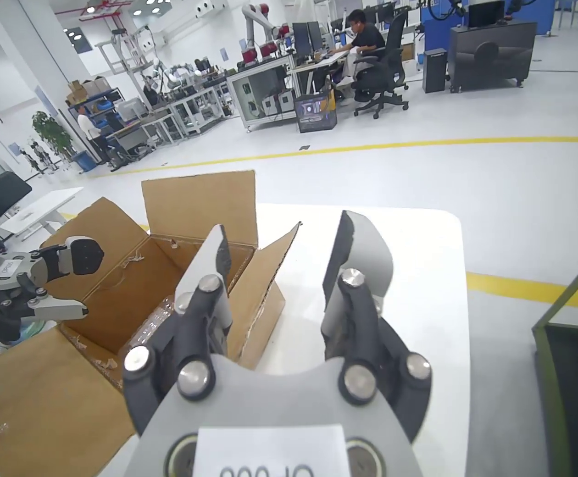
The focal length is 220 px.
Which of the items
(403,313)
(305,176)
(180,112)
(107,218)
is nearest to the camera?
(403,313)

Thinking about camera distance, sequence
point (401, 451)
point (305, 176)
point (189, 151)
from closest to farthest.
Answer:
point (401, 451), point (305, 176), point (189, 151)

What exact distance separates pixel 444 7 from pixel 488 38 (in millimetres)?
838

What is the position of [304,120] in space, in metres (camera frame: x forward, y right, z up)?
(2.830, 0.186, 1.553)

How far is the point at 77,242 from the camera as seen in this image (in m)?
0.294

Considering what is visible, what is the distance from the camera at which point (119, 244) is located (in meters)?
0.451

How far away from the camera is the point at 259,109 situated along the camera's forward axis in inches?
135.90

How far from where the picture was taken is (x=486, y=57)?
86.45 inches

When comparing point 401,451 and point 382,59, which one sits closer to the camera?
point 401,451

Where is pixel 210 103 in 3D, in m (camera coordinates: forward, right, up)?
(4.784, -1.820, 3.075)

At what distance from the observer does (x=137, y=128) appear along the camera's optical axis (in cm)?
450.9

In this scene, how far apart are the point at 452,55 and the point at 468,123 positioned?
1202 mm

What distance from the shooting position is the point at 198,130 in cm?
448.3

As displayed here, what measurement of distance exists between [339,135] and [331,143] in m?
0.230

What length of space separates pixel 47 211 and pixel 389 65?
3.512 meters

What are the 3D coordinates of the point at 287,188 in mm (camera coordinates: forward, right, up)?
(2004, -30, 450)

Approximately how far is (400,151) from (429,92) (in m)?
1.697

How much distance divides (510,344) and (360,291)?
109.4 centimetres

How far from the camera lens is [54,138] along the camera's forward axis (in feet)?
13.949

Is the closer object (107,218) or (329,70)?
(107,218)

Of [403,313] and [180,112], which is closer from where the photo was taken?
[403,313]

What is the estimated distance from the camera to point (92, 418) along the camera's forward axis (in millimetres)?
210

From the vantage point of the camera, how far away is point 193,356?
63 millimetres
